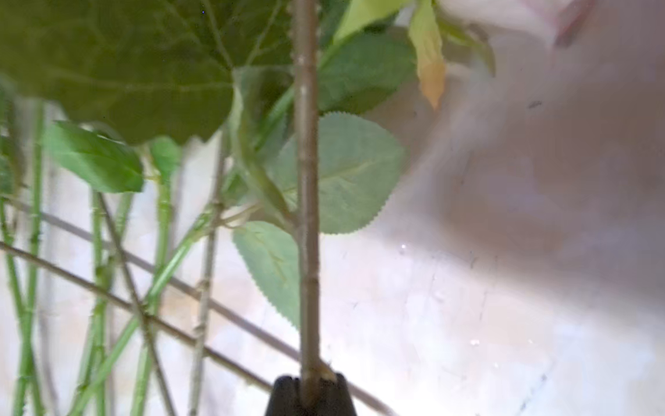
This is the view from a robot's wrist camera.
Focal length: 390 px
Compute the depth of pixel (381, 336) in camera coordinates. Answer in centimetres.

I'd estimate 16 centimetres.

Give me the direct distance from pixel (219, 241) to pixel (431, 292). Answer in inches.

My estimate is 4 inches.

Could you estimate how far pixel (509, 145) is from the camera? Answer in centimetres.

Its depth is about 14 centimetres.

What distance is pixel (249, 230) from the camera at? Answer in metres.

Around 0.17 metres.

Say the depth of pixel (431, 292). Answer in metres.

That's 0.15 metres.

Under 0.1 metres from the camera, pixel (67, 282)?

no

